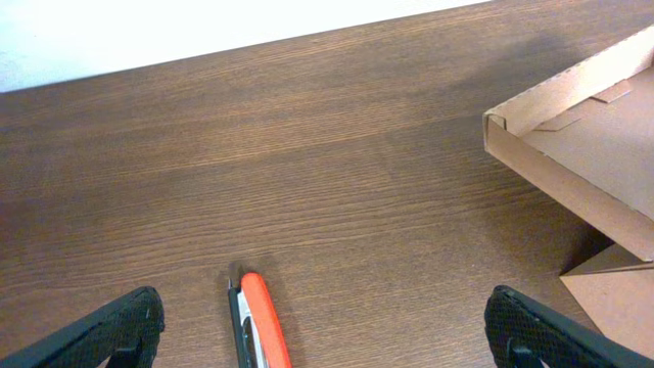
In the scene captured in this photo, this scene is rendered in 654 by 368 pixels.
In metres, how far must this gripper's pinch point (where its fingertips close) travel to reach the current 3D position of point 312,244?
0.223

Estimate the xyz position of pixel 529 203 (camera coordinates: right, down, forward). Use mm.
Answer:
(193, 18, 314)

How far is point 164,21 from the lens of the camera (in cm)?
35.7

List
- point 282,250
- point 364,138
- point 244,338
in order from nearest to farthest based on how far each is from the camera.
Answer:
point 244,338
point 282,250
point 364,138

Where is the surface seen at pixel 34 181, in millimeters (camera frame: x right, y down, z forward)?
(-324, -4, 363)

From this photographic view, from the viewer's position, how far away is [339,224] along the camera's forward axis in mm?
321

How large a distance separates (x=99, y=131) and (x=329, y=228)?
0.290 metres

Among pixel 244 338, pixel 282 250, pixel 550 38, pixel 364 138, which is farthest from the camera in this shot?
pixel 550 38

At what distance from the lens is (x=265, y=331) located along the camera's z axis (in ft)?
0.902

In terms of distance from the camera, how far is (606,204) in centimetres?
20.9

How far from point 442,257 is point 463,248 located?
0.81 inches

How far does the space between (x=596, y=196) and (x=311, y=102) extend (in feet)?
0.879

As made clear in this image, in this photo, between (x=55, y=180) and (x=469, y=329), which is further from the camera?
(x=55, y=180)

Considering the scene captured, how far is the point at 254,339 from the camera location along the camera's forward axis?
0.277 metres

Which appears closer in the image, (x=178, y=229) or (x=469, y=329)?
(x=469, y=329)

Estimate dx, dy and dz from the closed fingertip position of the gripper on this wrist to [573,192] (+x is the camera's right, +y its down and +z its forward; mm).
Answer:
(170, -28, 130)

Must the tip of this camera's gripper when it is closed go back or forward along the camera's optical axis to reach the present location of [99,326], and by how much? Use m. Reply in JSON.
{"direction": "back", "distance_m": 0.025}

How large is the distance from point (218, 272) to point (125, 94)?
0.249 m

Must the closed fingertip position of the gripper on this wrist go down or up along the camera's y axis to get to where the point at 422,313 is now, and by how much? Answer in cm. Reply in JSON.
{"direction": "down", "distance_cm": 7.9}

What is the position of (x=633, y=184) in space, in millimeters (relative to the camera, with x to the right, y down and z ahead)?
(215, 0, 232)

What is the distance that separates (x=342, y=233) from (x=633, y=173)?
22.9 centimetres

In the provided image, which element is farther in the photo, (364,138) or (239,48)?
(239,48)

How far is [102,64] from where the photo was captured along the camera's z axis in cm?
39.6

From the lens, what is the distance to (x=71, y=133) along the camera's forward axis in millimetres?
381

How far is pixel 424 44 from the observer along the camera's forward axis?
1.266ft

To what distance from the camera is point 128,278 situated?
0.319 meters

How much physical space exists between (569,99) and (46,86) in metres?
0.580
